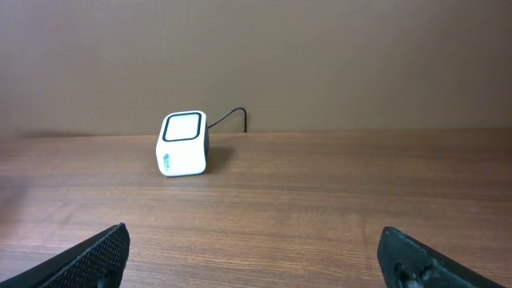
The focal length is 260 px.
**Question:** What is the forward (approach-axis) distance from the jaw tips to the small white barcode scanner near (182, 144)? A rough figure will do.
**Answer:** Approximately 0.35 m.

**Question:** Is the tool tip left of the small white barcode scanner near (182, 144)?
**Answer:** No.

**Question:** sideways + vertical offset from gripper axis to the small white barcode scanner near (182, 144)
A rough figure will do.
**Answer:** 0.13 m left, 0.13 m down.

